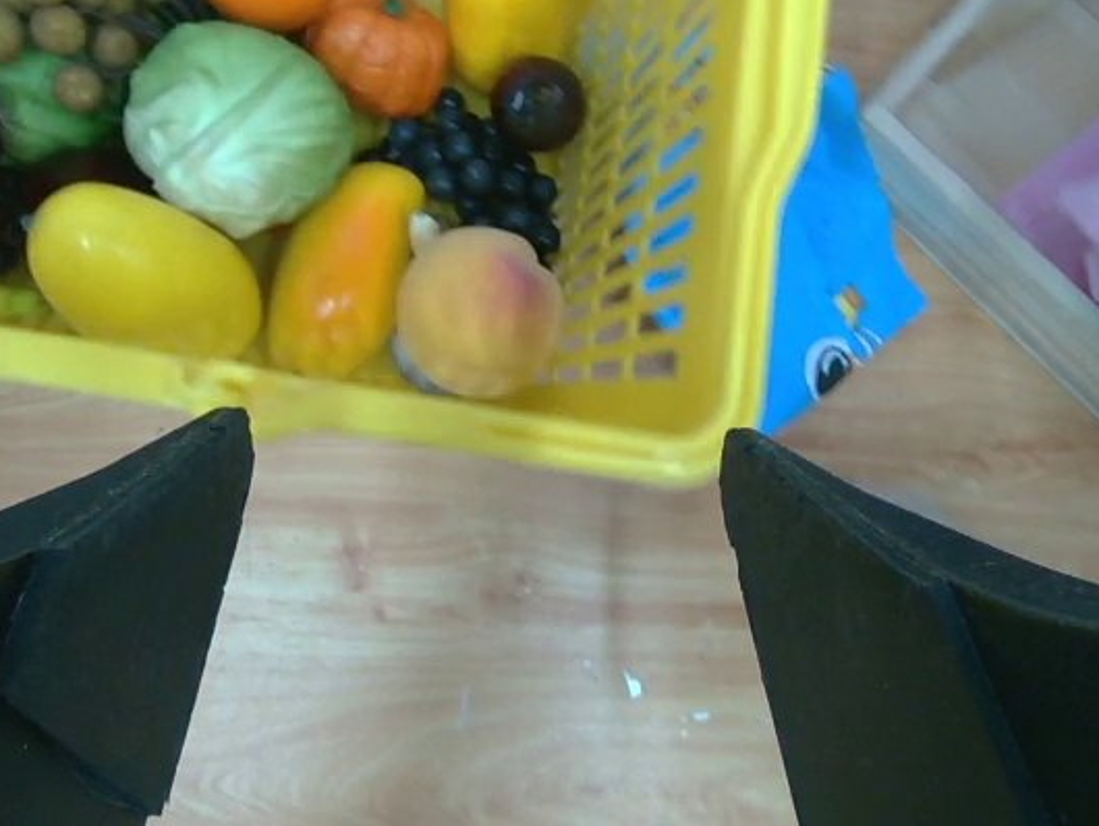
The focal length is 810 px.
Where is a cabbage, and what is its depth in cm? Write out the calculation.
Location: (237, 121)
Edge pixels: (142, 63), (328, 188)
Size in pixels = sqrt((328 - 142)^2 + (188 - 63)^2) = 224 px
Physical size: about 9.6 cm
Depth = focal length * physical size / size in pixels = 810 * 9.6 / 224 = 34.7 cm
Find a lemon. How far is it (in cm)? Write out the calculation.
Location: (127, 266)
Edge pixels: (28, 247), (260, 293)
Size in pixels = sqrt((260 - 28)^2 + (293 - 247)^2) = 237 px
Physical size: about 9.9 cm
Depth = focal length * physical size / size in pixels = 810 * 9.9 / 237 = 33.8 cm
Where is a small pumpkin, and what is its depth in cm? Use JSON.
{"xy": [384, 48], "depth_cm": 40.8}
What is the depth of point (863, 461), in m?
0.481
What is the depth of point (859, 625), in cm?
9.3
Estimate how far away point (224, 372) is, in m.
0.210
